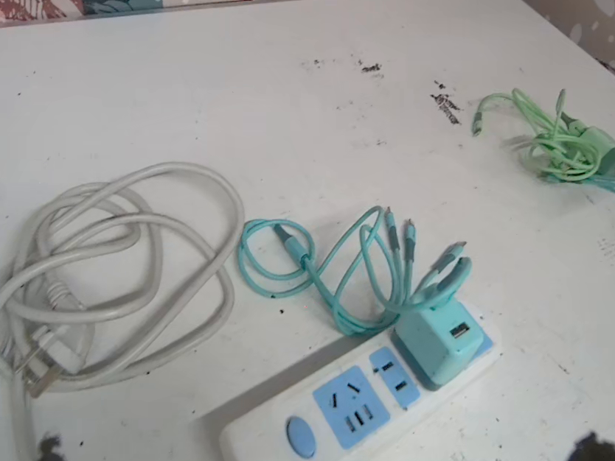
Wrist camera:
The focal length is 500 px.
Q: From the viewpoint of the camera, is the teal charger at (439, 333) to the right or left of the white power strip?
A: right
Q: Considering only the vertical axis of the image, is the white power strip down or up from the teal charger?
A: down
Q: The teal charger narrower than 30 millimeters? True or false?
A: false
